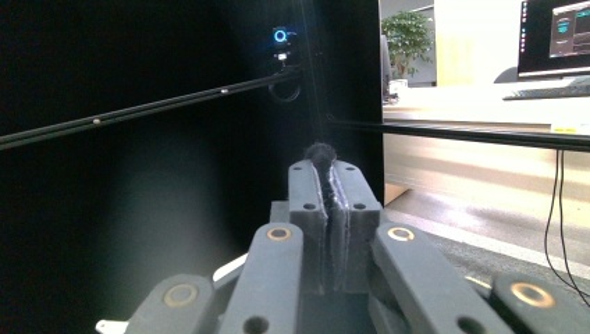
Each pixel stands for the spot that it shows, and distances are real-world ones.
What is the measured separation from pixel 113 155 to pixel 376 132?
1.132 metres

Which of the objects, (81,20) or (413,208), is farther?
(413,208)

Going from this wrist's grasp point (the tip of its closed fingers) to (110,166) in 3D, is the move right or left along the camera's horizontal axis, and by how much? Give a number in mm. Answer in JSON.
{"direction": "left", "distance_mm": 745}

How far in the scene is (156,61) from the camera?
4.112 feet

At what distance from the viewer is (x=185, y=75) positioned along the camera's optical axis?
133.2 cm

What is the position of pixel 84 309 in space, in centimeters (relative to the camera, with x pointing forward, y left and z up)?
(122.0, 85.6, -58.6)

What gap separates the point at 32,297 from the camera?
1.120 metres

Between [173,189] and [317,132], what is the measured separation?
811mm

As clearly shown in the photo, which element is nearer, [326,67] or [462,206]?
[326,67]

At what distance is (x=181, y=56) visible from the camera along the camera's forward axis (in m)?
1.312

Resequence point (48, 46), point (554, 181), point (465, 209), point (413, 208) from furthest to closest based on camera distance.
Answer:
1. point (413, 208)
2. point (465, 209)
3. point (554, 181)
4. point (48, 46)

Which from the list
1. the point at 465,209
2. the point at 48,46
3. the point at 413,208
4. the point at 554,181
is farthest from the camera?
the point at 413,208

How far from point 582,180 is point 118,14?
191.5cm

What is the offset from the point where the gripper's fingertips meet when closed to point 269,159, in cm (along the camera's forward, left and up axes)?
(155.4, 14.8, 4.2)

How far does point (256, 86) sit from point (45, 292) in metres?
1.223

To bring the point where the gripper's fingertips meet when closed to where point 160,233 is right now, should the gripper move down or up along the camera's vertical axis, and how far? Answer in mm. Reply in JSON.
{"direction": "down", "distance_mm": 298}

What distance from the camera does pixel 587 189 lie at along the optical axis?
1177 millimetres

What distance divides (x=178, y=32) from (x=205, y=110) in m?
0.345

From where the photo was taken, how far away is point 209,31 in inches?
54.08

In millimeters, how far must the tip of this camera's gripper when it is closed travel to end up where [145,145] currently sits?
1323

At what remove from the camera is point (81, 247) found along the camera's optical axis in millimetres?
1184

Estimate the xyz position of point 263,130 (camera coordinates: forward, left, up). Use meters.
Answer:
(1.614, 0.164, 0.191)

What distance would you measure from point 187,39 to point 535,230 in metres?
1.950

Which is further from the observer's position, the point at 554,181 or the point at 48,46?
the point at 554,181

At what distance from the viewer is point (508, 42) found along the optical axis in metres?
3.112

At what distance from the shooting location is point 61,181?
1.117 metres

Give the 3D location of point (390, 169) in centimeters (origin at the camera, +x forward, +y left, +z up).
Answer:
(188.9, -59.8, -2.0)
